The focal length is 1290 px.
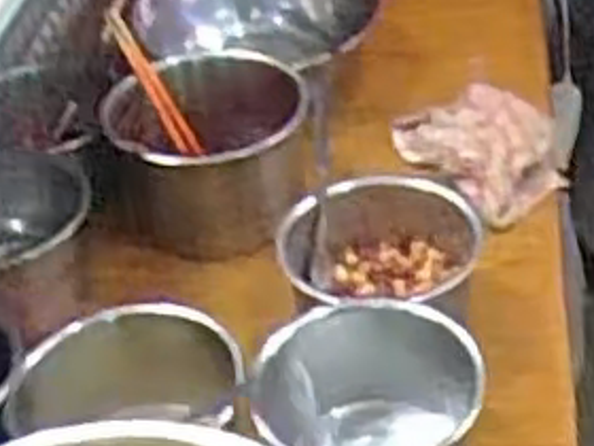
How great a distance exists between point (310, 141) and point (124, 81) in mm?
167

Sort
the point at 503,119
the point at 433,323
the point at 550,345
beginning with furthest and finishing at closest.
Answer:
the point at 503,119 → the point at 550,345 → the point at 433,323

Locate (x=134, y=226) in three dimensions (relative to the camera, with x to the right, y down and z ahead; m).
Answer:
(-0.115, 0.002, 0.953)

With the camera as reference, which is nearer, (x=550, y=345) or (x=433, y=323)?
(x=433, y=323)

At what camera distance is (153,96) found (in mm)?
1005

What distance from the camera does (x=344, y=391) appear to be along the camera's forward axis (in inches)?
32.25

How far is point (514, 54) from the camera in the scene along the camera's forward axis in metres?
1.279

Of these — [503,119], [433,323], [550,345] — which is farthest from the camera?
[503,119]

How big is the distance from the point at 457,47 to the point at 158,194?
0.441m

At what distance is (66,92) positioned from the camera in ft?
3.357

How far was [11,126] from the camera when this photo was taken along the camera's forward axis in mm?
1027

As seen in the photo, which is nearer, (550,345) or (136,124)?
(550,345)

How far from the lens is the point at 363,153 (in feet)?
3.430

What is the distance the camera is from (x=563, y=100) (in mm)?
1511

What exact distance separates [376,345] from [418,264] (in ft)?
0.343

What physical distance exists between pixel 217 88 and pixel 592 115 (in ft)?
2.614

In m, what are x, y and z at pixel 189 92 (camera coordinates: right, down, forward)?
(-0.082, -0.101, 1.011)

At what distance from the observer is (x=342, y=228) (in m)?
0.888

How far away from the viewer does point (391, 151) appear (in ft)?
3.410

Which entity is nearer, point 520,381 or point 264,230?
point 520,381

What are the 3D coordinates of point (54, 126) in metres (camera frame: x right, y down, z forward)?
(-0.187, -0.076, 1.029)

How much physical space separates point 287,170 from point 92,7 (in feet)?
0.702
